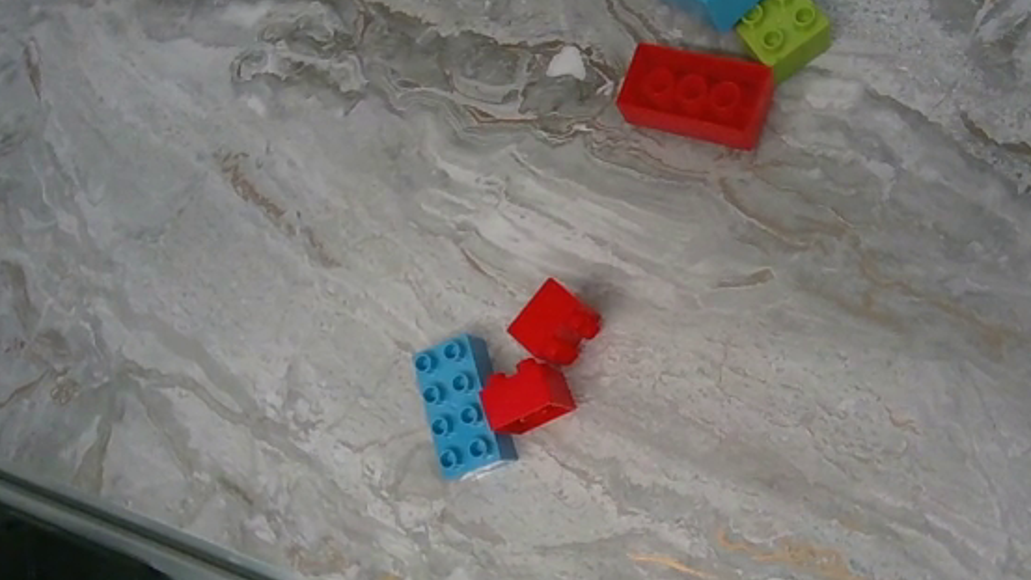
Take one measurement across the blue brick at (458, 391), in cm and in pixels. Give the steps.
True span: about 6.4 cm
Opposite edges: (445, 342), (480, 471)
Apparent span = sqrt((480 - 445)^2 + (471 - 342)^2) = 134 px
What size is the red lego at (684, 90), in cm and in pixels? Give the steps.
True span: about 6.6 cm
Opposite edges: (626, 77), (766, 110)
Apparent span = sqrt((766 - 626)^2 + (110 - 77)^2) = 144 px
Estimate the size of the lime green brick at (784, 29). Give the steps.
True span: about 3.4 cm
Opposite edges: (760, 3), (812, 59)
Apparent span = sqrt((812 - 760)^2 + (59 - 3)^2) = 76 px
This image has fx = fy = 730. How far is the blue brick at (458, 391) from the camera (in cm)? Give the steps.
Distance = focal length * true span / apparent span = 730 * 6.4 / 134 = 34.9 cm
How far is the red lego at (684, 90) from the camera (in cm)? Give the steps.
Distance = focal length * true span / apparent span = 730 * 6.6 / 144 = 33.5 cm
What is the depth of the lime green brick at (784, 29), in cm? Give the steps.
Distance = focal length * true span / apparent span = 730 * 3.4 / 76 = 32.7 cm
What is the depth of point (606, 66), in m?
0.363
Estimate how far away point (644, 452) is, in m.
0.331
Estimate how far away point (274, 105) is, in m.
0.430
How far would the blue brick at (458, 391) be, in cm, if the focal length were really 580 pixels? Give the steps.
Distance = focal length * true span / apparent span = 580 * 6.4 / 134 = 27.7 cm
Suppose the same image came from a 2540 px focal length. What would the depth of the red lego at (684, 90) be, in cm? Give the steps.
Distance = focal length * true span / apparent span = 2540 * 6.6 / 144 = 116.4 cm
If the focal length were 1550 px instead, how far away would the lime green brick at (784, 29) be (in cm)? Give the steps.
Distance = focal length * true span / apparent span = 1550 * 3.4 / 76 = 69.3 cm
